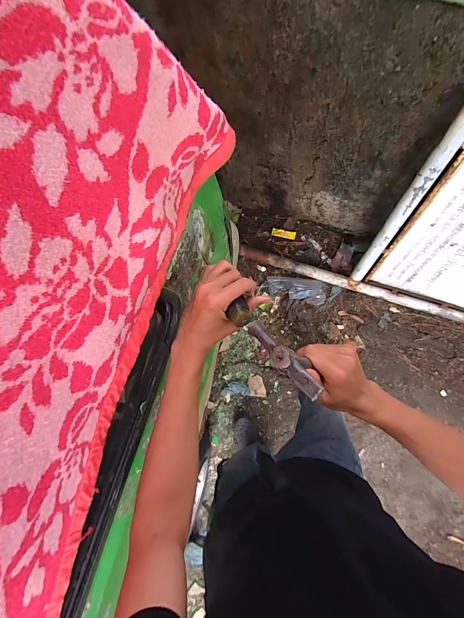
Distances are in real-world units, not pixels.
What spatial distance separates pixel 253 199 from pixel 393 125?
0.717 m

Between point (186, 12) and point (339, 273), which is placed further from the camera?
point (339, 273)

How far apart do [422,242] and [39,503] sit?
1274 millimetres

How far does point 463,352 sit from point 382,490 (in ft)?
2.362

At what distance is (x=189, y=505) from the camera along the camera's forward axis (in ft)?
1.223

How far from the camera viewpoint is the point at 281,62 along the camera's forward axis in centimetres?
80.1

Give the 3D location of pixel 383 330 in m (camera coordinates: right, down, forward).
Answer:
(0.728, 0.096, 1.323)

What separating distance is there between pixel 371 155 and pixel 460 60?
1.099 feet

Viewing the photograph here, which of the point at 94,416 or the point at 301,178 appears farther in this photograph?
the point at 301,178

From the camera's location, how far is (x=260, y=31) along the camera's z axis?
74.6 cm

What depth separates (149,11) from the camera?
0.773 m

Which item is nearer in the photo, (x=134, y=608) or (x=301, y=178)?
(x=134, y=608)

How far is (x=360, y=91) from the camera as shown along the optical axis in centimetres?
78.3

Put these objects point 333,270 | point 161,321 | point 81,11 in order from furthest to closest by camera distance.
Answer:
1. point 333,270
2. point 161,321
3. point 81,11

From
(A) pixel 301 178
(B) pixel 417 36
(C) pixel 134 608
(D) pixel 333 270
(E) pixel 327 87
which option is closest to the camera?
(C) pixel 134 608

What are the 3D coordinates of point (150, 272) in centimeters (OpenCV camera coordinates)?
(-9.4, -4.4, 33.4)

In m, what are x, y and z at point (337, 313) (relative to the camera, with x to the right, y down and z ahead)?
(0.524, 0.014, 1.382)

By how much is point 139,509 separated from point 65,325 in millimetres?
252

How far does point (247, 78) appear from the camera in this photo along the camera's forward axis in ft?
2.854

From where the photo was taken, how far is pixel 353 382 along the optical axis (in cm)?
35.1

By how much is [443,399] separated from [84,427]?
4.804ft

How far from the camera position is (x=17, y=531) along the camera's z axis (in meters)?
0.276

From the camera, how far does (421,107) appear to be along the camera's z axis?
2.506ft
